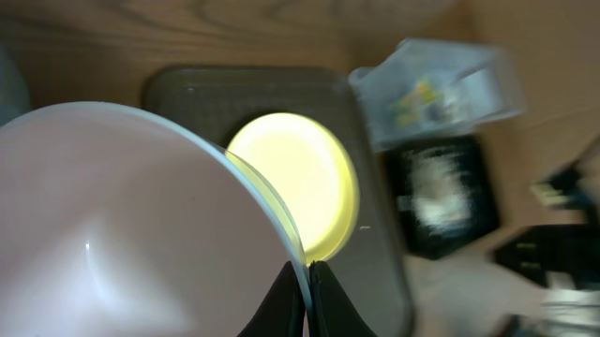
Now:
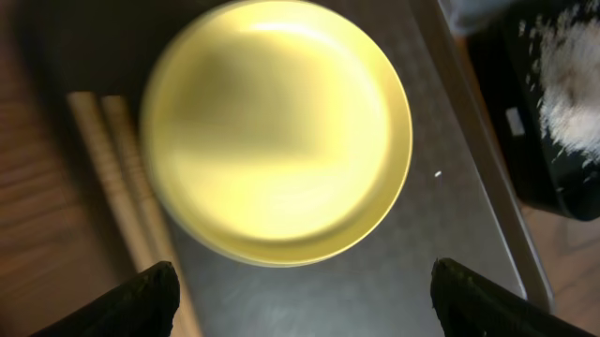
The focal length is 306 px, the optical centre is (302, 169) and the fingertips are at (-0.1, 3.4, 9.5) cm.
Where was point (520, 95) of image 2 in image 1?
[403, 190]
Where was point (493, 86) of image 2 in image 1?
[391, 183]
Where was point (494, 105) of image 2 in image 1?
[393, 192]
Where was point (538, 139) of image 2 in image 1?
[411, 214]
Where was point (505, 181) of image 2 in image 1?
[397, 237]
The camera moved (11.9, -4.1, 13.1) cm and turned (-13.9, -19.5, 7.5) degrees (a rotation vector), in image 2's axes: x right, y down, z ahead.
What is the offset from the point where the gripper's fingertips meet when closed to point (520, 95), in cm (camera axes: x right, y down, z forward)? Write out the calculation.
Same point in image 1: (403, 190)
Lens distortion: small, but the point shifts too little to triangulate reliably
Depth by eye ≈ 23.6 cm
Right of the camera ≈ 17.1 cm
Down from the camera ≈ -5.8 cm
From the fingertips = (right, down, depth) − fingertips = (17.1, -5.8, 23.6) − (-0.1, 3.4, 9.5) = (17.2, -9.2, 14.1) cm
Would closing now pinch that exact spot? no
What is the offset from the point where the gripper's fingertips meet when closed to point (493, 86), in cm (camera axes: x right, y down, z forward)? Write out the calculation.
Same point in image 1: (391, 183)
Lens distortion: small
Without the rotation = (391, 183) rotated by (13.9, 19.5, -7.5) degrees = (523, 81)
Disparity in x = 523 − 493 = 30 px
Pixels from centre = 523 − 302 = 221 px
Depth = (focal length × move right − pixels from centre × move ahead) ÷ disparity = (306 × 11.9 − 221 × 13.1) ÷ 30 = (3641.4 − 2895.1) ÷ 30 = 746.3 ÷ 30 = 24.9 cm
Right of the camera ≈ 15.8 cm
Down from the camera ≈ -6.9 cm
From the fingertips = (right, down, depth) − fingertips = (15.8, -6.9, 24.9) − (-0.1, 3.4, 9.5) = (15.9, -10.3, 15.4) cm
Would closing now pinch that exact spot? no
